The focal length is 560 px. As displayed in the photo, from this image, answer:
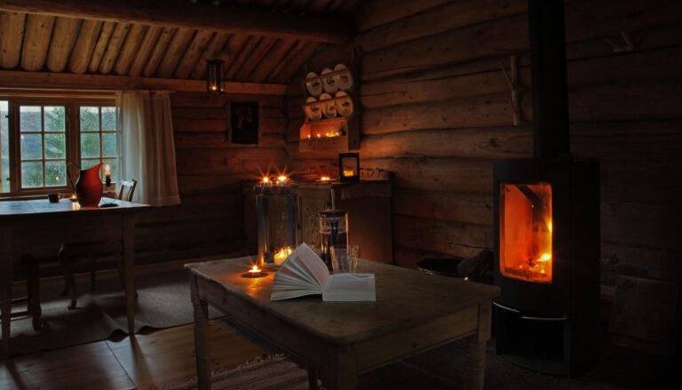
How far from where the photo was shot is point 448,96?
4.88 meters

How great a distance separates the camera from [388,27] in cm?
555

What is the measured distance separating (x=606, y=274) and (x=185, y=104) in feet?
16.2

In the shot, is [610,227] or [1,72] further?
[1,72]

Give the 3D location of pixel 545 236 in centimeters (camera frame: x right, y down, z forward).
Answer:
(118, 24, 325)

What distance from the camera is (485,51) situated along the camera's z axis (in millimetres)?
4512

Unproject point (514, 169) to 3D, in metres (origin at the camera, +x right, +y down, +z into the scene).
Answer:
(1.02, -0.15, 3.29)

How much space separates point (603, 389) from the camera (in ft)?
9.67

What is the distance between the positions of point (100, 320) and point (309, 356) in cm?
337

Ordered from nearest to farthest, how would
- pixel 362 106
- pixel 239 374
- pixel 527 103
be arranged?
1. pixel 239 374
2. pixel 527 103
3. pixel 362 106

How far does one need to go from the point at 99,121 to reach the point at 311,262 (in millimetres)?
5099

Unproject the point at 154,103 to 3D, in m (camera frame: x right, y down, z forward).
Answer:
(-2.09, -1.03, 6.29)

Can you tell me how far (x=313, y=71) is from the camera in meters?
6.66

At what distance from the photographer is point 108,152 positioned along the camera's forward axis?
634cm

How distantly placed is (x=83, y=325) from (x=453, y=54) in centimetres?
373

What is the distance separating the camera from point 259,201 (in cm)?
245

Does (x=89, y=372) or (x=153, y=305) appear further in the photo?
(x=153, y=305)

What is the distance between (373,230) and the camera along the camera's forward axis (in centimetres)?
544

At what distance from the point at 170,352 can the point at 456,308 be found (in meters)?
2.51

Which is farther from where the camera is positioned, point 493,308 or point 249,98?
point 249,98

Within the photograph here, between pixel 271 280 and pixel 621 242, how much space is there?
2.54 meters

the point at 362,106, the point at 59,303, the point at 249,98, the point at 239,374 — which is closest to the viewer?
the point at 239,374

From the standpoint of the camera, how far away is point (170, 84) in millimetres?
6484
